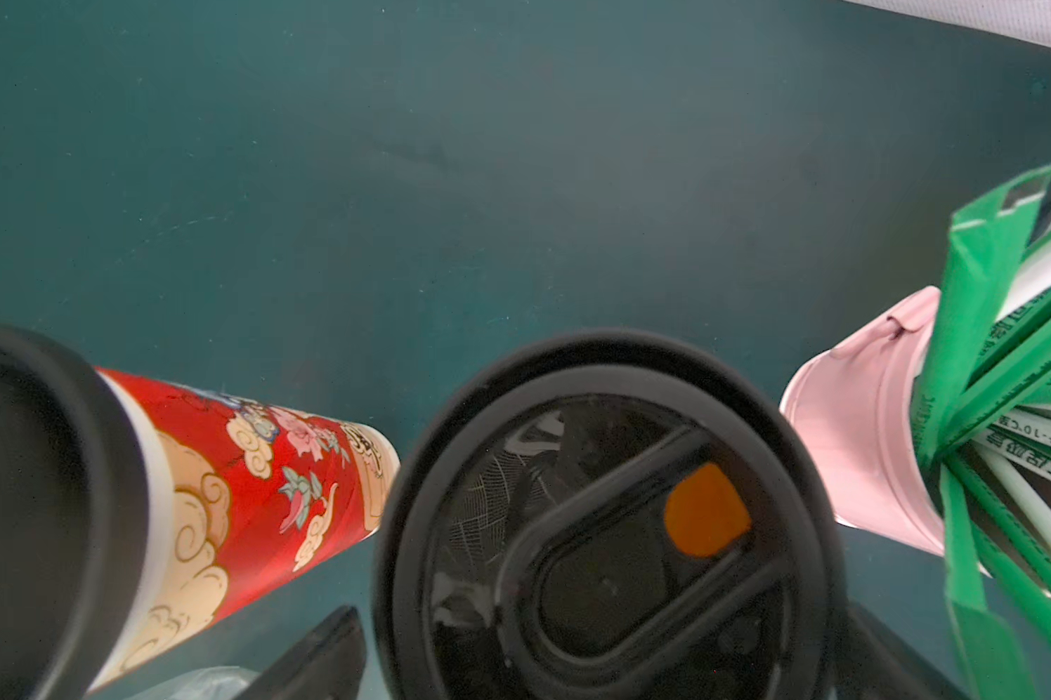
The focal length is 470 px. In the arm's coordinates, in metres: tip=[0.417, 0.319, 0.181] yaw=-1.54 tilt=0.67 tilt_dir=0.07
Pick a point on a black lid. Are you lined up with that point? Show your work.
Black lid: at (24, 503)
Where the gripper would land if it went straight down: (596, 535)
Error right in the picture ≈ -0.105 m
Error up in the picture ≈ 0.024 m
Picture right, in the arm's axes = (cos(yaw), sin(yaw)) = (cos(-1.54), sin(-1.54)) = (0.031, -1.000)
Picture up, in the arm's axes = (-sin(yaw), cos(yaw)) = (1.000, 0.031)
Move = error right × picture right + error up × picture up = -0.105 × (0.031, -1.000) + 0.024 × (1.000, 0.031) = (0.021, 0.106) m
Goal = tip + move = (0.417, 0.319) + (0.021, 0.106) = (0.438, 0.425) m
Distance to move = √(0.021² + 0.106²) = 0.108 m
Lined up (within 0.02 m)? 0.108 ≥ 0.02, so no
